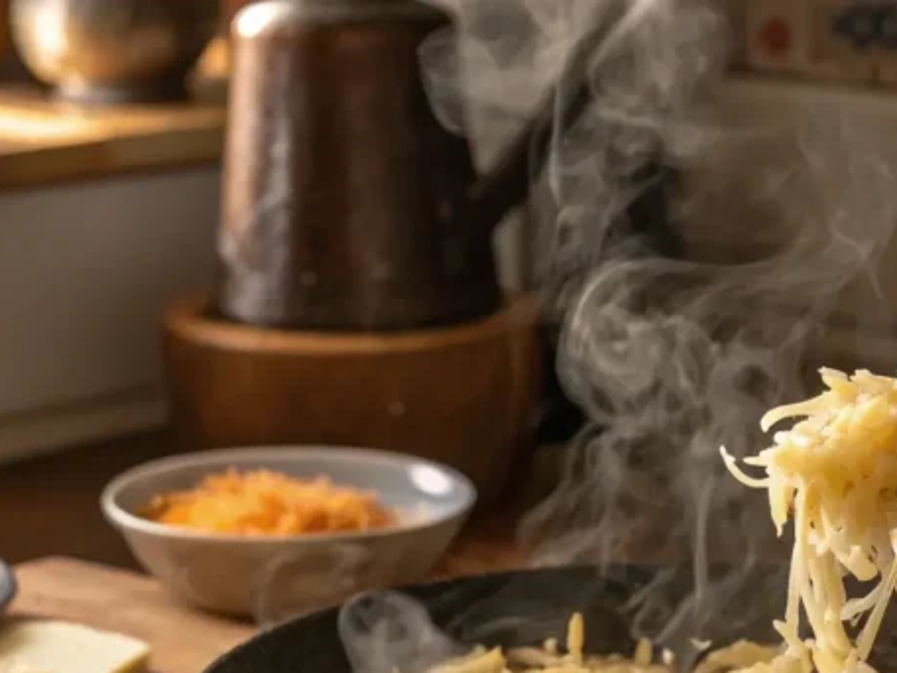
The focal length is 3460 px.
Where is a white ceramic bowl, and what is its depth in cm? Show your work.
Position in the image: (292, 559)
Endpoints: (126, 540), (465, 518)
Apparent span = √((465 - 126)² + (540 - 518)²) = 340 px
True span ≈ 12.0 cm
Distance from the camera = focal length · true span / apparent span = 3460 · 12.0 / 340 = 122.1 cm
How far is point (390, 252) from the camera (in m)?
1.345
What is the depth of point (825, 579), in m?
1.007
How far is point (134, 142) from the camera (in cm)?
149.1
